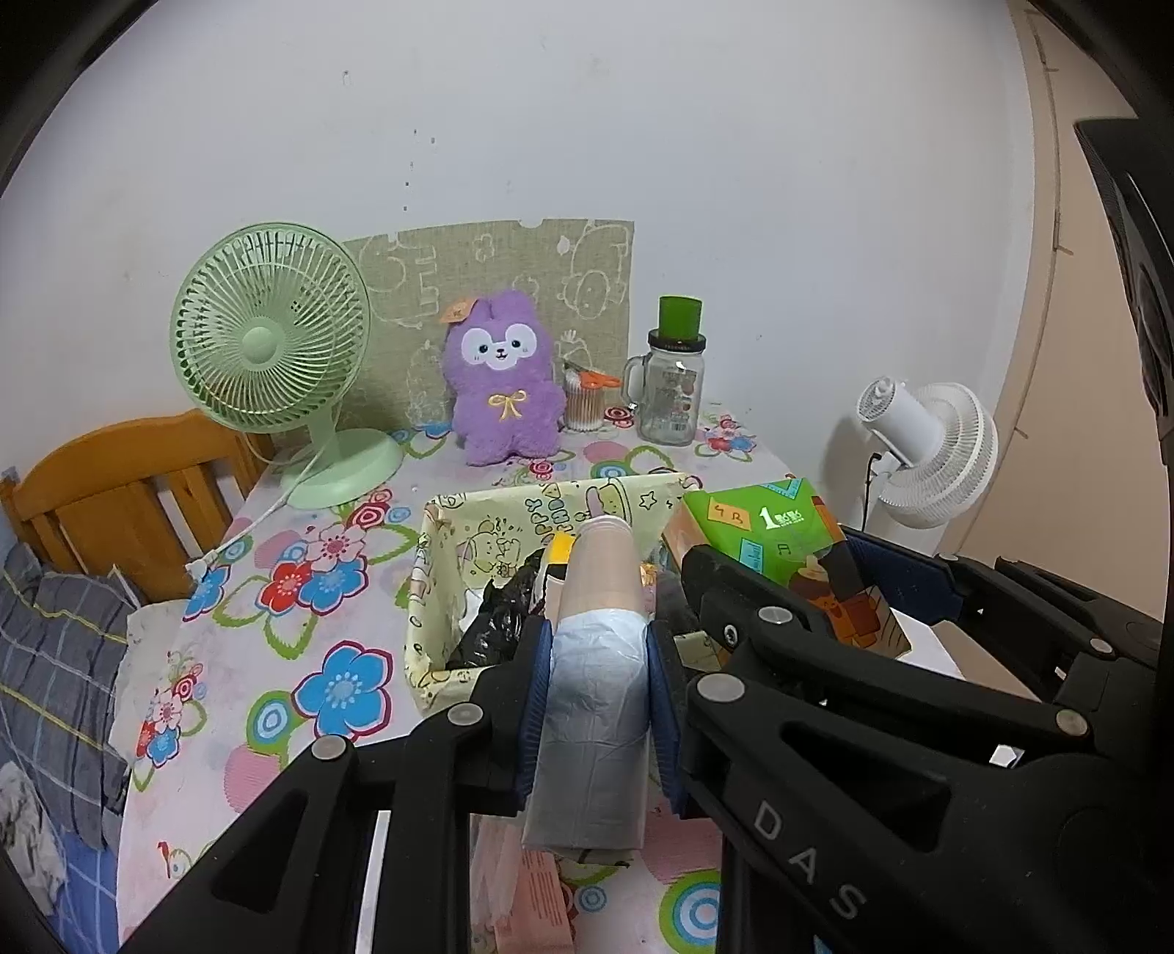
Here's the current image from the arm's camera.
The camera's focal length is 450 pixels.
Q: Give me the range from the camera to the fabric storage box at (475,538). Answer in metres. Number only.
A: 0.323
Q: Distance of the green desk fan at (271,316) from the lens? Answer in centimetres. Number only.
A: 29.4
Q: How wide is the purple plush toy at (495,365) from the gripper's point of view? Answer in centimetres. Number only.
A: 12.2
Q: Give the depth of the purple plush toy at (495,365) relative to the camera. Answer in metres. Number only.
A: 0.497
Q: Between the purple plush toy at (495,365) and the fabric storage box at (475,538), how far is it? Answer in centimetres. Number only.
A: 25.8
